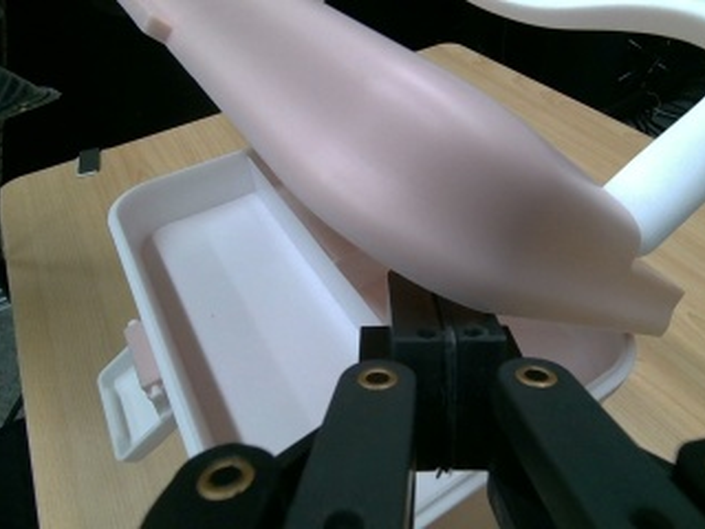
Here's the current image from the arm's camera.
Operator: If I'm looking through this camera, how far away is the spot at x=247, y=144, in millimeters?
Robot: 532 millimeters
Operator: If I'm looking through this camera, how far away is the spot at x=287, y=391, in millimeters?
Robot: 197 millimeters
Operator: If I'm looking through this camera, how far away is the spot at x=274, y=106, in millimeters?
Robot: 92 millimeters
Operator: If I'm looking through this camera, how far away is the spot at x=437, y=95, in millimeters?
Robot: 73 millimeters
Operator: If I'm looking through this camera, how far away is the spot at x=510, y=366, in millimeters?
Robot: 71 millimeters
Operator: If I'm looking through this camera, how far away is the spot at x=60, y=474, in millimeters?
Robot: 293 millimeters
